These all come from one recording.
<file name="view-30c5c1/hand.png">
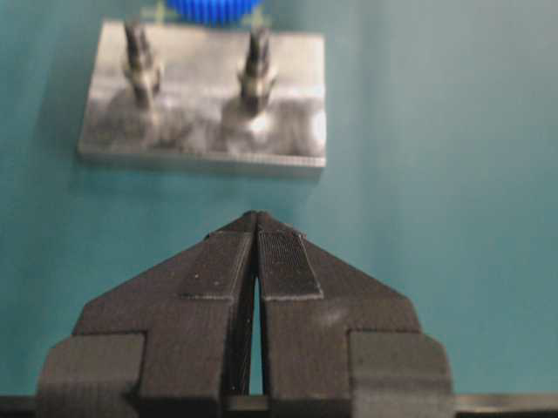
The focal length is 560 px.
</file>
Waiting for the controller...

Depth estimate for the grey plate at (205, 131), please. 33.8 centimetres.
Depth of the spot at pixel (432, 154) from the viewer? 36.6 centimetres.
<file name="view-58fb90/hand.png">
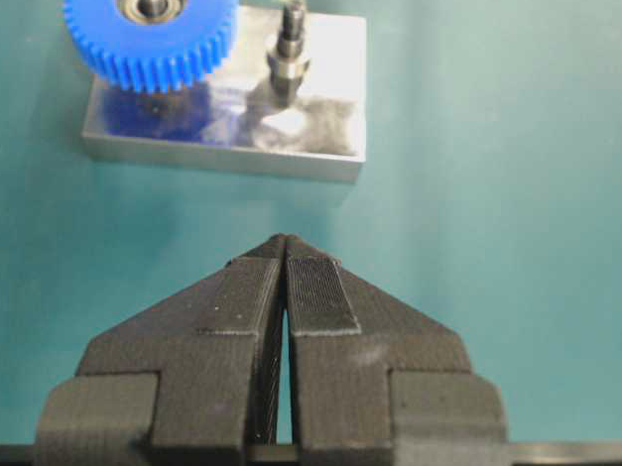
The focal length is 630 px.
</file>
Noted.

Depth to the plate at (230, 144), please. 33.0 centimetres.
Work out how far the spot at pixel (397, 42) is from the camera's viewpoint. 39.9 centimetres.
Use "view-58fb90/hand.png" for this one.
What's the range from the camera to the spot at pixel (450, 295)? 33.1 centimetres.
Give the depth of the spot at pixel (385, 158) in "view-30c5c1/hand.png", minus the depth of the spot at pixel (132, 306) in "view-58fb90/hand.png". 5.2 centimetres.
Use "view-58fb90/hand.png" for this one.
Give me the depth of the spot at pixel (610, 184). 36.9 centimetres.
